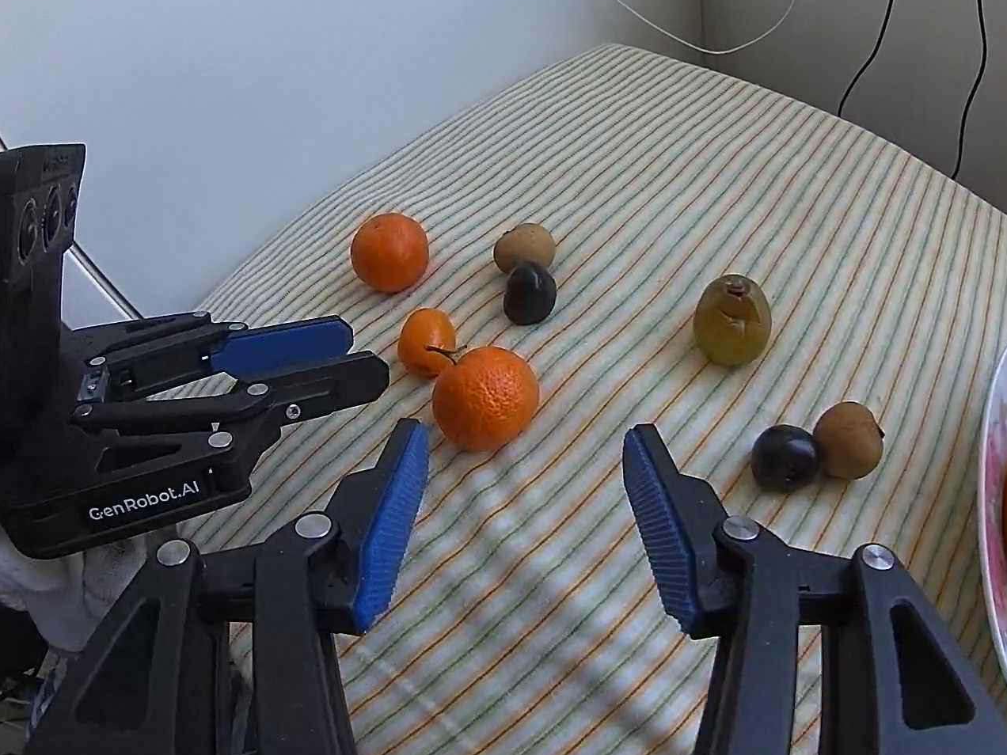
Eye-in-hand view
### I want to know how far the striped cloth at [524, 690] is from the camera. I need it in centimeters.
Around 11.7 centimeters

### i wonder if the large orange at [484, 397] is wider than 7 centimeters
No

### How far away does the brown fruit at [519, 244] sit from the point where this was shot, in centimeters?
Around 21.6 centimeters

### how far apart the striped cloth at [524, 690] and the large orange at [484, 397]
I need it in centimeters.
Around 9.9 centimeters

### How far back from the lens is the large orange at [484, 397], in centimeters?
Around 16.1 centimeters

